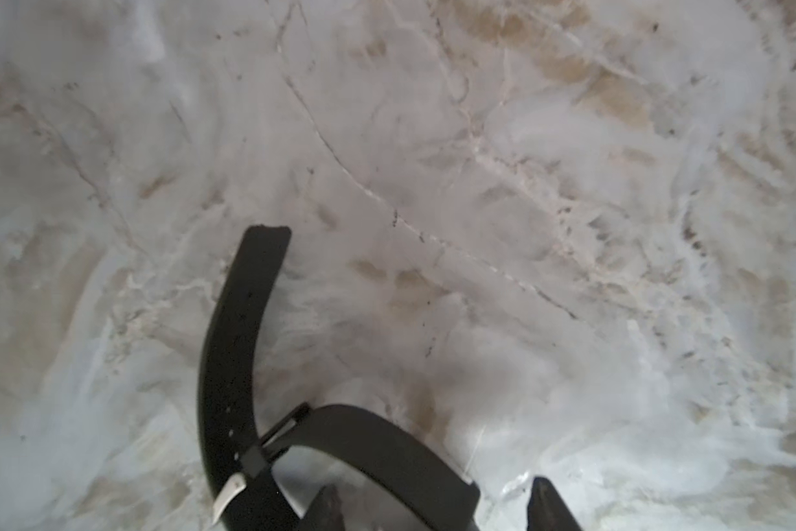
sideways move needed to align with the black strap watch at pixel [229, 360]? 5.3cm left
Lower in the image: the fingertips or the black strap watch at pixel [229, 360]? the fingertips
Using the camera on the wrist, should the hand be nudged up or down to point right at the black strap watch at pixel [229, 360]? up
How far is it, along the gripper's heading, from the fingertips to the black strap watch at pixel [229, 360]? 3.1cm
